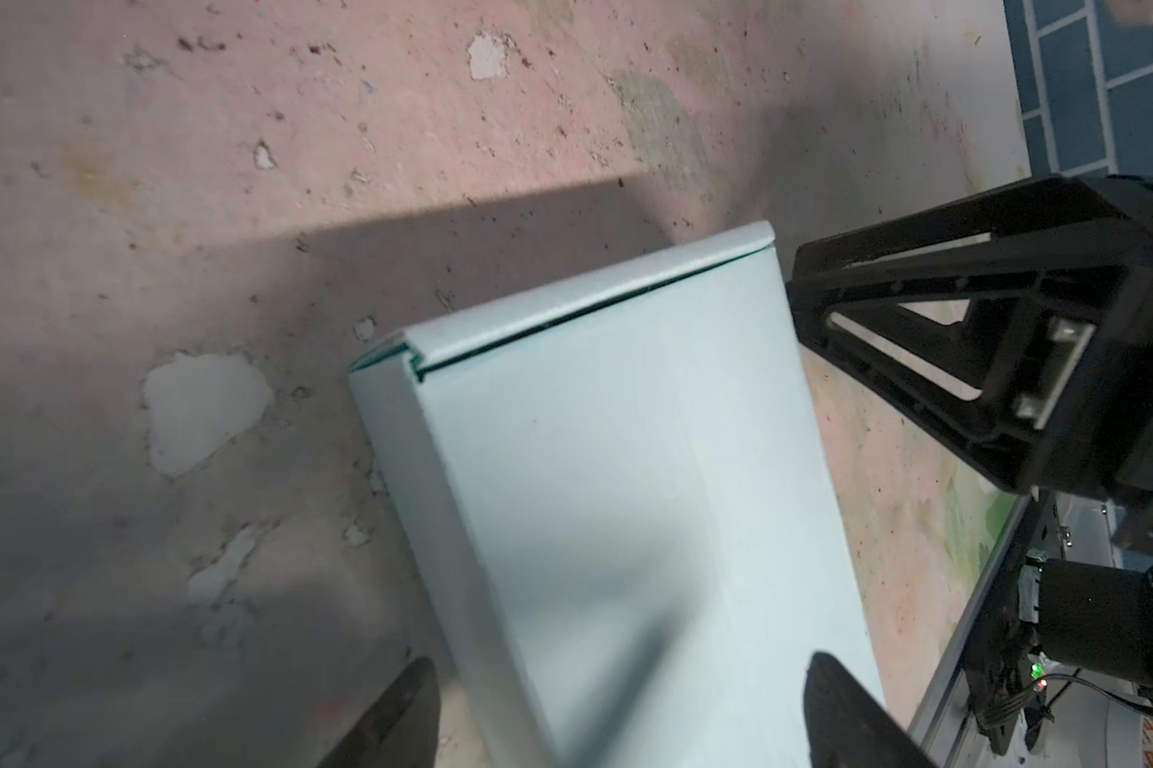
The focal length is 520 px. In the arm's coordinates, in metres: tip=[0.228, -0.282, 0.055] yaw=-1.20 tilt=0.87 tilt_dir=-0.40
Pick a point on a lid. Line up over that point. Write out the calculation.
Lid: at (592, 293)
Going straight down, the gripper lands at: (604, 676)
Error right in the image ≈ -0.005 m
Error up in the image ≈ 0.066 m
Image right, in the arm's axes = (cos(yaw), sin(yaw)) = (cos(-1.20), sin(-1.20)) = (0.362, -0.932)
Image up, in the arm's axes = (-sin(yaw), cos(yaw)) = (0.932, 0.362)
Move = error right * image right + error up * image up = -0.005 * (0.362, -0.932) + 0.066 * (0.932, 0.362) = (0.060, 0.029) m
Target = tip + move = (0.228, -0.282) + (0.060, 0.029) = (0.288, -0.253) m
Length of the move = sqrt(0.060^2 + 0.029^2) = 0.067 m
Lined up before the move (within 0.02 m)? 0.067 >= 0.02, so no
